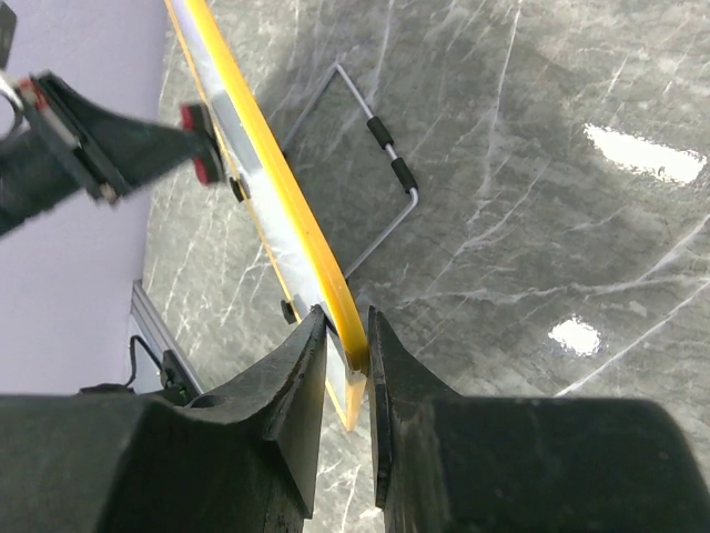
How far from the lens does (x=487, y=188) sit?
0.276 meters

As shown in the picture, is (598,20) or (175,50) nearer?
(598,20)

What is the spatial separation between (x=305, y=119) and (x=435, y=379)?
36.4 centimetres

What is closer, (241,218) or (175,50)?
(241,218)

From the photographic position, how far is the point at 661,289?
21.1 centimetres

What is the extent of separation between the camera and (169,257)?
2.263ft

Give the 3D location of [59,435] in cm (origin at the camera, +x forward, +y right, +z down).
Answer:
(3.2, -2.3, 1.3)

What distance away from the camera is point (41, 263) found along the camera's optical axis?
0.708 metres

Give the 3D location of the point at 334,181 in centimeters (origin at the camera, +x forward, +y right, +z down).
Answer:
(38.3, -2.6, -7.3)

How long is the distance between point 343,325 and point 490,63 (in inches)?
8.67

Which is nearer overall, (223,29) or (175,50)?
(223,29)

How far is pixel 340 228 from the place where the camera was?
38.2 centimetres

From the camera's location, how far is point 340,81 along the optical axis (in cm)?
37.0

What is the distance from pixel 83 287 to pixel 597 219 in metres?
0.827

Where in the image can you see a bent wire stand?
[404,174]

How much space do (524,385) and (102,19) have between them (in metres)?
0.716

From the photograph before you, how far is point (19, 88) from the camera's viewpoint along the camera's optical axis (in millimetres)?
285

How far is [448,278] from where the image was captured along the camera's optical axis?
0.993ft
